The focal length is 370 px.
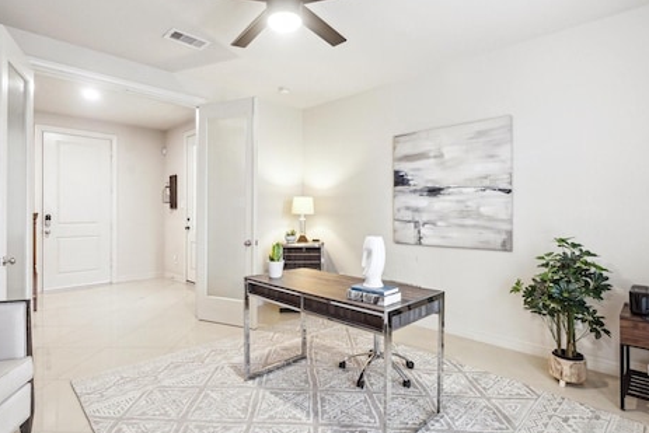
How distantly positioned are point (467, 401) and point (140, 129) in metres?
6.32

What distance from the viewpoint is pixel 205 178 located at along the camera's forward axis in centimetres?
413

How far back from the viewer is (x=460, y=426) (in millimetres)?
2094

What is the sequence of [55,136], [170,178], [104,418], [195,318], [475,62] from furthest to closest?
[170,178] > [55,136] > [195,318] > [475,62] > [104,418]

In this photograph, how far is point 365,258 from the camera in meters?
2.07

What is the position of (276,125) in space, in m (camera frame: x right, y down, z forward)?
(-0.64, -1.21, 4.88)

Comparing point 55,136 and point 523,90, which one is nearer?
point 523,90

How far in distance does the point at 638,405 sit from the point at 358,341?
197 centimetres

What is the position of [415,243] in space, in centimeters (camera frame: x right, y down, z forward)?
(96, 28, 395)

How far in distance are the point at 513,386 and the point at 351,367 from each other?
1.13 m

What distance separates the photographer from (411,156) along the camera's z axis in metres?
3.94

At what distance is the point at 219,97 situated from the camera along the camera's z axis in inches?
173

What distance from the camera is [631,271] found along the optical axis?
106 inches

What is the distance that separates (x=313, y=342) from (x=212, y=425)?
1423 millimetres

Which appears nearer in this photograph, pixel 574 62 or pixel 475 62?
pixel 574 62

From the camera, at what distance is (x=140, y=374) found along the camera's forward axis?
8.87ft

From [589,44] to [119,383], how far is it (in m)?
4.26

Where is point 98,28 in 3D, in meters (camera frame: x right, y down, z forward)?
(-1.85, -1.54, 2.98)

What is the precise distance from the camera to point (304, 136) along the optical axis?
516 cm

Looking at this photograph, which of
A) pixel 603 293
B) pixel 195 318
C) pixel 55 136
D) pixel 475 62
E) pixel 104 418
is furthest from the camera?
pixel 55 136

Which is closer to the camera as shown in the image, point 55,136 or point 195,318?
point 195,318

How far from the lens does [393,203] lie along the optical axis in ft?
13.6

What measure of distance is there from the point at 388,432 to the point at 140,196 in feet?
19.6
